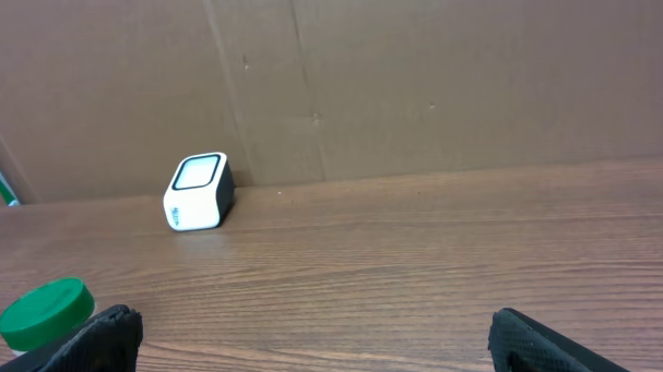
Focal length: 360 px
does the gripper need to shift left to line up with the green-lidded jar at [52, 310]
yes
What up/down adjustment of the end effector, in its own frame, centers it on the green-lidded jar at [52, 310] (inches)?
5.6 in down.
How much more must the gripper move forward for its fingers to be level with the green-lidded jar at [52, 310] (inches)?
Approximately 6.1 in.
